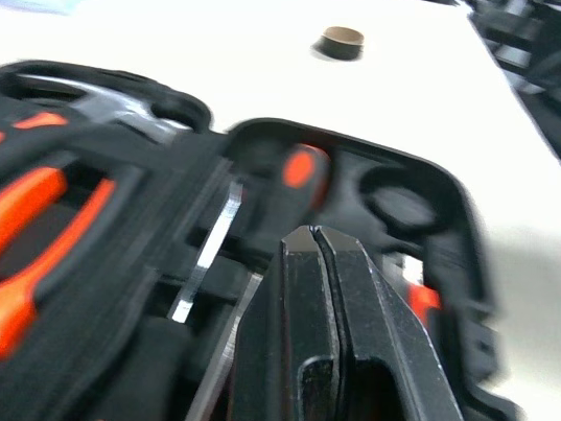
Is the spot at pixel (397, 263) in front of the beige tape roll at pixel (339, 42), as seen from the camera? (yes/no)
Yes
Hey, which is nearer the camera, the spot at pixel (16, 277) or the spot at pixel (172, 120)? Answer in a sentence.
In the comparison between the spot at pixel (16, 277) and the spot at pixel (172, 120), the closer to the camera is the spot at pixel (16, 277).
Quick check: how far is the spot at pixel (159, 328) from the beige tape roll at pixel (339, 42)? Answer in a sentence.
The distance separating the spot at pixel (159, 328) and the beige tape roll at pixel (339, 42) is roughly 13.5 inches.
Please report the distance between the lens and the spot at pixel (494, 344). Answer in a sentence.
The estimated depth of the spot at pixel (494, 344) from the camera is 5.9 inches.
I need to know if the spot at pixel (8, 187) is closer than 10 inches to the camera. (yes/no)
Yes
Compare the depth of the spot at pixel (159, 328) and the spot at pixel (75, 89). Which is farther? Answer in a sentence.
Out of the spot at pixel (159, 328) and the spot at pixel (75, 89), the one further from the camera is the spot at pixel (75, 89).
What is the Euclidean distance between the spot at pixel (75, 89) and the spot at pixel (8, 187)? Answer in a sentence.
A string stretched from the spot at pixel (75, 89) to the spot at pixel (8, 187) would measure 3.6 inches.
